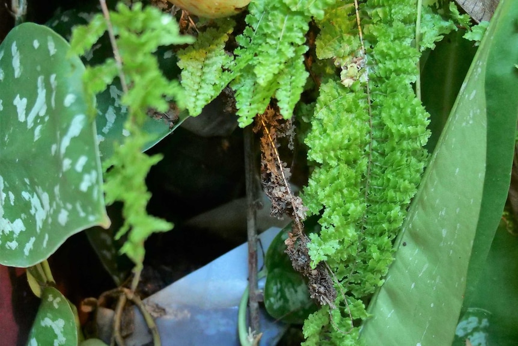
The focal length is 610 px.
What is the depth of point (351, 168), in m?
0.258
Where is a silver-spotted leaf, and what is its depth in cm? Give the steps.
Location: (115, 91)
Endpoints: (73, 9), (152, 146)
Size in pixels = √((152 − 73)² + (146 − 9)²) = 158 px
Actual size ≈ 6.6 cm
Depth = focal length × actual size / size in pixels = 610 × 6.6 / 158 = 25.5 cm
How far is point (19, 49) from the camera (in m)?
0.234
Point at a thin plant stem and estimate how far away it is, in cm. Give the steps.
Location: (251, 228)
Endpoints: (249, 126), (255, 330)
Size in pixels = √((255 − 249)² + (330 − 126)²) = 204 px
Actual size ≈ 10.6 cm
Depth = focal length × actual size / size in pixels = 610 × 10.6 / 204 = 31.7 cm
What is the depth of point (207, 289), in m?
0.334
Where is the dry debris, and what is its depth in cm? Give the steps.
Location: (289, 203)
Endpoints: (262, 115), (320, 304)
Size in pixels = √((320 − 262)² + (304 − 115)²) = 198 px
Actual size ≈ 8.6 cm
Depth = focal length × actual size / size in pixels = 610 × 8.6 / 198 = 26.5 cm
